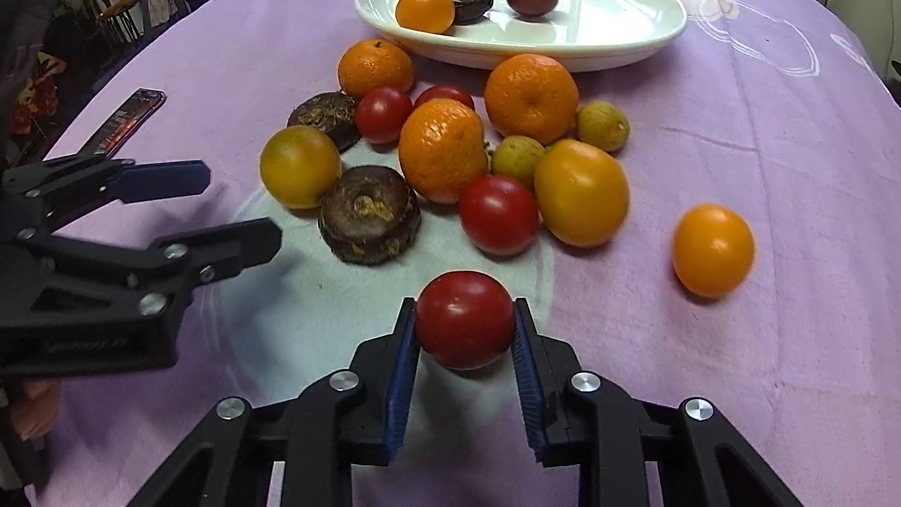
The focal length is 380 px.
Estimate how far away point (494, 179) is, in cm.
14.2
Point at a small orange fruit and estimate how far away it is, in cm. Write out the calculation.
Position in the image: (531, 94)
Endpoints: (486, 87), (577, 107)
Size in the image = √((577 - 486)² + (107 - 87)²) = 93 px
Real size ≈ 4.3 cm
Distance from the camera = focal length · real size / size in the image = 380 · 4.3 / 93 = 17.6 cm
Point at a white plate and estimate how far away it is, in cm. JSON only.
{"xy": [613, 15], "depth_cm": 26.7}
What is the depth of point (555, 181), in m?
0.138
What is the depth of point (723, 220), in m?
0.120
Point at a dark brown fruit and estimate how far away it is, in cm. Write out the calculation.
Position in the image: (369, 214)
Endpoints: (329, 246), (408, 185)
Size in the image = √((408 - 329)² + (246 - 185)²) = 100 px
Real size ≈ 4.0 cm
Distance from the camera = focal length · real size / size in the image = 380 · 4.0 / 100 = 15.2 cm
